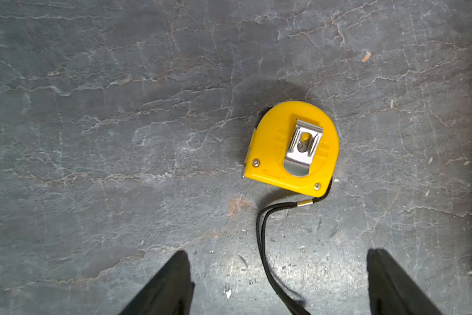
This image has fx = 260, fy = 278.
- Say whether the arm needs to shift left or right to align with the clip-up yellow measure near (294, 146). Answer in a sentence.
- To reach the clip-up yellow measure near (294, 146), the hand has to go right.
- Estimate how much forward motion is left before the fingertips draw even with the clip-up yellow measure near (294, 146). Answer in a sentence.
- The along-axis distance from the fingertips to the clip-up yellow measure near (294, 146) works out to 77 mm.
